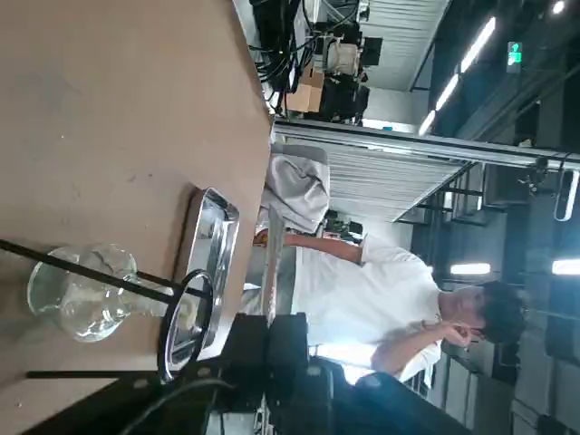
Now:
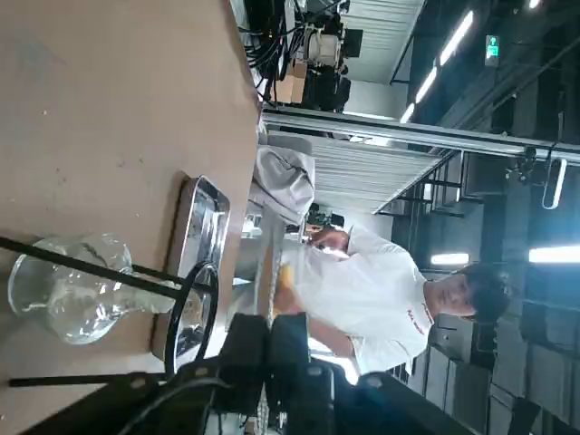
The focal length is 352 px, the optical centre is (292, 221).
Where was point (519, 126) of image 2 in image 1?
[542, 133]
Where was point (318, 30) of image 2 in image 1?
[337, 39]
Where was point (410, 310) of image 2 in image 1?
[424, 320]
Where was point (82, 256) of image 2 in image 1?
[90, 264]
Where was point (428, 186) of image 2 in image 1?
[448, 194]
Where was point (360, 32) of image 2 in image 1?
[379, 40]
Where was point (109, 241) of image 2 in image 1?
[115, 250]
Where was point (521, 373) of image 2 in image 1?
[546, 390]
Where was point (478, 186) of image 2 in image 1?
[500, 194]
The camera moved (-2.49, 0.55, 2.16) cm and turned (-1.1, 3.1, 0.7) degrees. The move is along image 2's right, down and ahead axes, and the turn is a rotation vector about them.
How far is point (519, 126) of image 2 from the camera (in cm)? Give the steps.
Match in image 1: (542, 133)
Lens distortion: small
Without the rotation = (542, 133) rotated by (1.1, -3.1, -0.7) degrees = (514, 126)
Shift in x = 514 - 519 = -5 px, too small to triangulate
Depth by eye ≈ 415.8 cm
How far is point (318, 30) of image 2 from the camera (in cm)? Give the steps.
Match in image 1: (337, 39)
Lens distortion: small
Without the rotation = (337, 39) rotated by (1.1, -3.1, -0.7) degrees = (316, 31)
Shift in x = 316 - 318 = -2 px, too small to triangulate
Depth by eye ≈ 519.0 cm
